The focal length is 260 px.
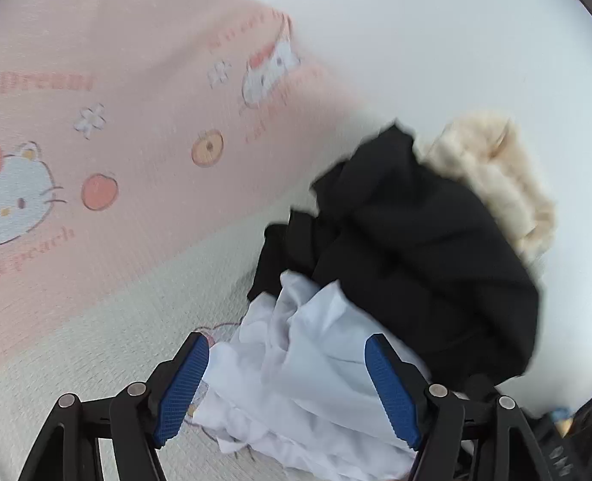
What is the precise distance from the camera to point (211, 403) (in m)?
0.23

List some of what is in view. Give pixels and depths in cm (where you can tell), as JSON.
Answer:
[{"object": "bunched black garment", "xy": [417, 264]}, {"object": "waffle-textured bed cover", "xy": [74, 350], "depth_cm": 20.8}, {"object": "cream knitted garment", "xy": [498, 173]}]

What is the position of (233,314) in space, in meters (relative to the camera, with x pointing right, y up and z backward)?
(-0.084, -0.100, -0.342)

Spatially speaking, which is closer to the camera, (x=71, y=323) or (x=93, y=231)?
(x=71, y=323)

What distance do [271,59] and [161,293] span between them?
566 millimetres

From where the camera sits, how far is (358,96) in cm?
53.3

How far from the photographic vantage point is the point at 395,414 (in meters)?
0.07

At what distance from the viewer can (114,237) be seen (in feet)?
1.16

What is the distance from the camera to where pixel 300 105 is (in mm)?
547

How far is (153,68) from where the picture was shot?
1.195ft

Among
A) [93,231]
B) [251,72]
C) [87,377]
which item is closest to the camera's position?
[87,377]

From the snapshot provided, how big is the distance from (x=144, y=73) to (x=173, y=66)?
6.3 cm

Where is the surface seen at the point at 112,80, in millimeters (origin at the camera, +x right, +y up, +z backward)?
(-315, 295, -317)

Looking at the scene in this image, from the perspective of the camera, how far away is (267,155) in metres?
0.55

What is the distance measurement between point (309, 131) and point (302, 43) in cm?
28.1

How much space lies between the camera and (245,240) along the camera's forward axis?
1.508 feet

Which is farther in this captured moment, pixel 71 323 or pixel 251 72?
pixel 251 72

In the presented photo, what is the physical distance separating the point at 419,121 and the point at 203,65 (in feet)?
1.52
